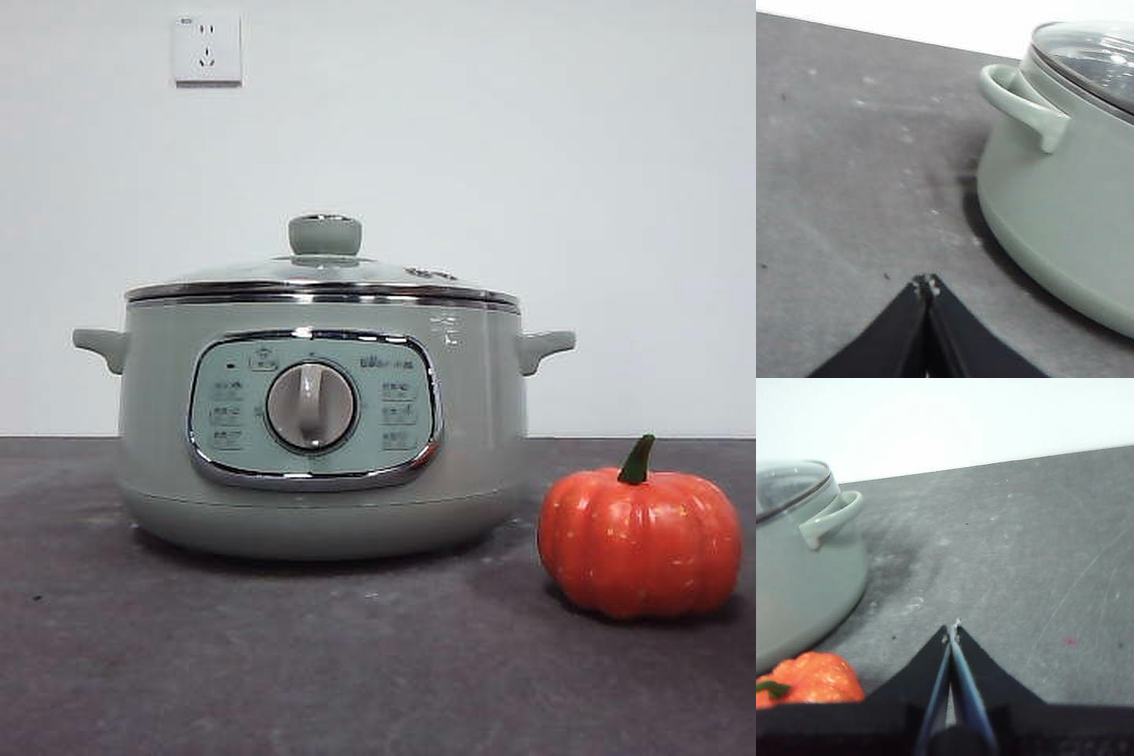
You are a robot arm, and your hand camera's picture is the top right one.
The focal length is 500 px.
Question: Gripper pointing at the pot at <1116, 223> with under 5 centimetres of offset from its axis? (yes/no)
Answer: no

